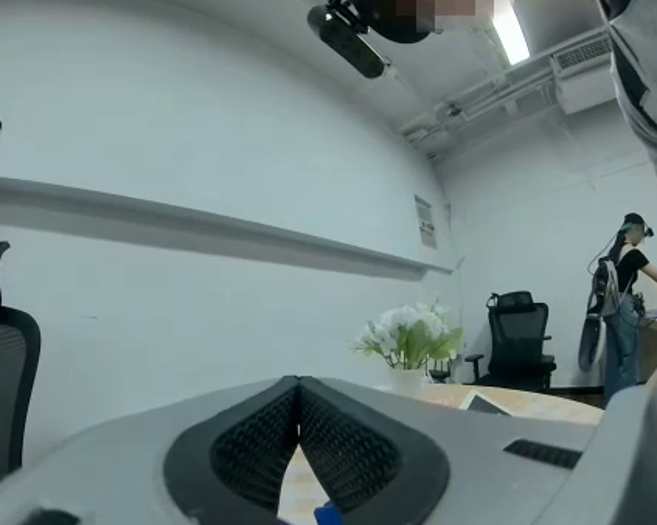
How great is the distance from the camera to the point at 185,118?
91.8 cm

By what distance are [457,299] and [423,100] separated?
2.247 m

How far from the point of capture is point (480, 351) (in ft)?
7.841

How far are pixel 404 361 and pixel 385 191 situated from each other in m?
1.852

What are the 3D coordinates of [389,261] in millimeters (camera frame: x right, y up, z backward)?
(536, 7, -2063)

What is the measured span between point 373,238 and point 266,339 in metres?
1.038

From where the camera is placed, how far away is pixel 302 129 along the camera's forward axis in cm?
144.5

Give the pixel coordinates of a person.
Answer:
[623, 303]

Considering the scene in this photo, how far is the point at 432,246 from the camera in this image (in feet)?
8.028

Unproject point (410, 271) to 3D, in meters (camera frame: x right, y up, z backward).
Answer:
(0.821, -0.084, -2.304)

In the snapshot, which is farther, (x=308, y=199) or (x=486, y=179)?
(x=486, y=179)

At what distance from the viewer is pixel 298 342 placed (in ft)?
4.322

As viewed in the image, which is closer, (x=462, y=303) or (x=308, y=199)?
(x=308, y=199)

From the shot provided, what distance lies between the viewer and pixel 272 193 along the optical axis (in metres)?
1.195

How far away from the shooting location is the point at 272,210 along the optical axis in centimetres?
117.4

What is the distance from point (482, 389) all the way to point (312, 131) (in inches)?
66.99

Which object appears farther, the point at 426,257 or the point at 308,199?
the point at 426,257

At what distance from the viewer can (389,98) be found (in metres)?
2.133
